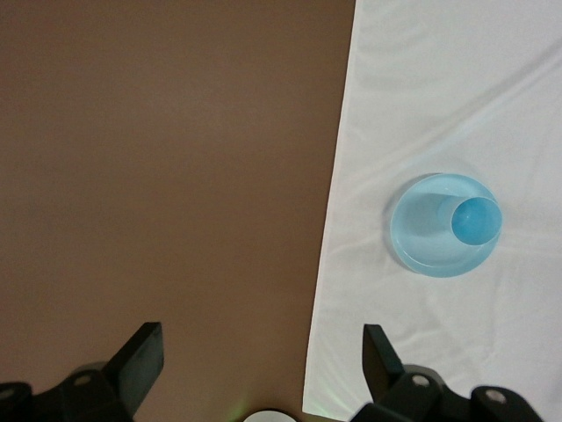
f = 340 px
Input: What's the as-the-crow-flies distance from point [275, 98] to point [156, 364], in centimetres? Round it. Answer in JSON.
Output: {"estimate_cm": 51}
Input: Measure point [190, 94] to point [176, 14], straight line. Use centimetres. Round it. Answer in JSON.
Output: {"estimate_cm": 13}
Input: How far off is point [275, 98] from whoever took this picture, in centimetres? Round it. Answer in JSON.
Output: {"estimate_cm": 58}
